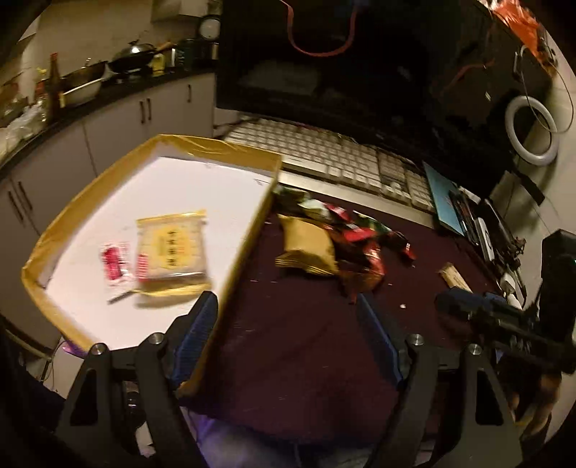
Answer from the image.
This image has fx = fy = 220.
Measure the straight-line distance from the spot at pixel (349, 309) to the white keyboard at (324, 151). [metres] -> Roughly 0.277 m.
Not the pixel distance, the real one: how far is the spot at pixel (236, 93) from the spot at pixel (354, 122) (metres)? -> Roughly 0.247 m.
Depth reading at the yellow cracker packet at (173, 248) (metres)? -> Looks like 0.186 m.
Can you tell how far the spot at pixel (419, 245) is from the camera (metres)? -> Maybe 0.294 m.
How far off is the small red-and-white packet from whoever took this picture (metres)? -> 0.165 m.
